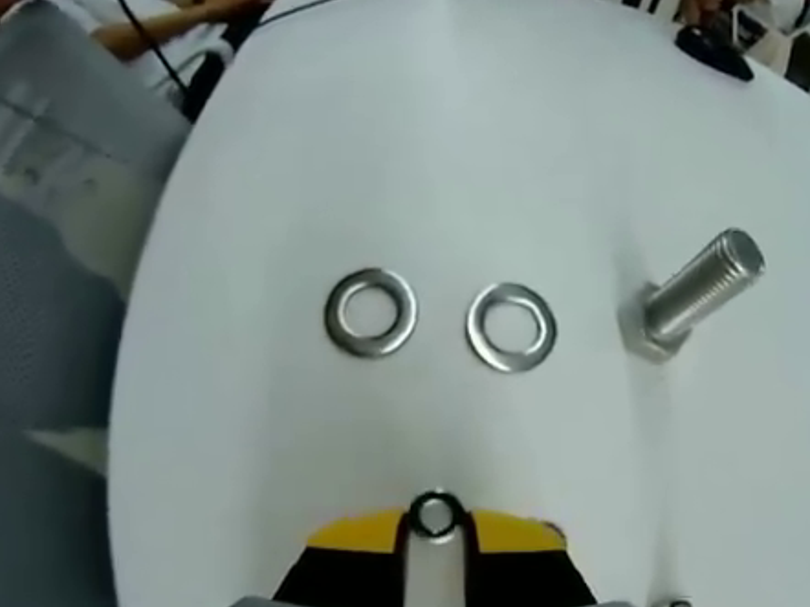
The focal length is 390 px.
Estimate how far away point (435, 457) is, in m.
0.131
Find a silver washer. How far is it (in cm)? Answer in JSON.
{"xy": [367, 347], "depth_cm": 14.3}
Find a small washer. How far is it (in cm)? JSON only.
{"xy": [433, 497], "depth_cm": 12.7}
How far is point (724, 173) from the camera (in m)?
0.182
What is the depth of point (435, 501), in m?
0.126
